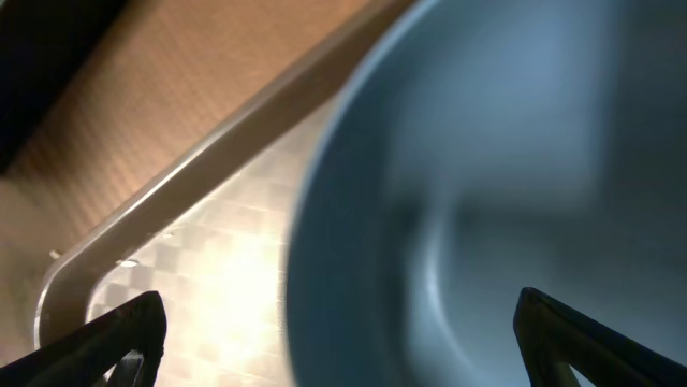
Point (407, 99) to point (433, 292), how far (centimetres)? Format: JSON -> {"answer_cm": 7.6}
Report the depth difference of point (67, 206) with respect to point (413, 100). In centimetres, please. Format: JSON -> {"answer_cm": 5.4}
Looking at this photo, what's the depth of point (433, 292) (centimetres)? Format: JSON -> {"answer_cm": 13.8}
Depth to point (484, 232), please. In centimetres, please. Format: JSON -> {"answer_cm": 13.3}
